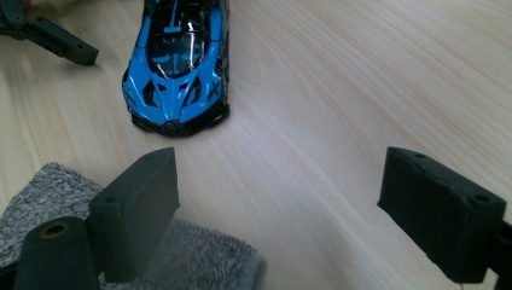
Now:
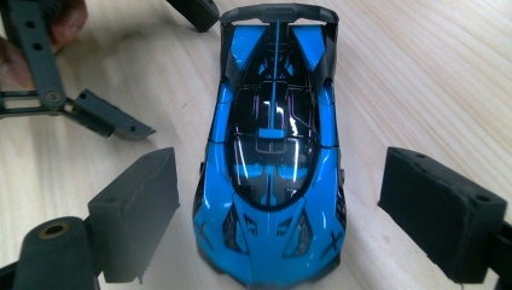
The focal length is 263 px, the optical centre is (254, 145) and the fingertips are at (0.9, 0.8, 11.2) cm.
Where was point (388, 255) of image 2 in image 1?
[264, 108]
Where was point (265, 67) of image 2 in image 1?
out of view
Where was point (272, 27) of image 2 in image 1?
out of view
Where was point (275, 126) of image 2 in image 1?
[174, 24]
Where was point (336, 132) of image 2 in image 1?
[222, 33]
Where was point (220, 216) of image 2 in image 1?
[141, 86]
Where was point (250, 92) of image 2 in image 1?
[162, 10]
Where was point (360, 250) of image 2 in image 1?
[245, 108]
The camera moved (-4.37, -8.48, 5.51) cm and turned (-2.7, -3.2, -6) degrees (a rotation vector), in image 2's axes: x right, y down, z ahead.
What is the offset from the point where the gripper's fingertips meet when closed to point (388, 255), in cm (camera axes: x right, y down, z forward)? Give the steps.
Match in image 1: (264, 108)
Lens distortion: small
With the camera's turn undone = (264, 108) rotated by (2.7, 3.2, 6) degrees = (283, 97)
Shift in y = 97 - 255 = -158 px
Pixels from centre = 97 - 145 = -48 px
Depth = (focal length × move down - pixels from centre × move ahead) / shift = (263 × (-8.48) - (-48) × 5.51) / (-158) = (-2230.24 - (-264.48)) / (-158) = -1965.76 / (-158) = 12.4 cm
Right of the camera = (x - centre x) × depth / focal length = (388 - 254) × 12.4 / 263 = 6.3 cm
Down from the camera = (y - centre y) × depth / focal length = (255 - 145) × 12.4 / 263 = 5.2 cm
Offset = (right, down, depth) - fingertips = (6.3, 5.2, 12.4) - (0.9, 0.8, 11.2) = (5.4, 4.4, 1.2) cm
Between the fingers? no
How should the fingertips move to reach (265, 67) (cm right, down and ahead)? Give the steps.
Match in image 1: out of view, so can't triangulate
Depth by eye ≈ 13.8 cm
Right of the camera = (x - centre x) × depth / focal length = (265 - 254) × 13.8 / 263 = 0.6 cm
Down from the camera = (y - centre y) × depth / focal length = (67 - 145) × 13.8 / 263 = -4.1 cm
Offset = (right, down, depth) - fingertips = (0.6, -4.1, 13.8) - (0.9, 0.8, 11.2) = (-0.3, -4.9, 2.6) cm
Between the fingers? no
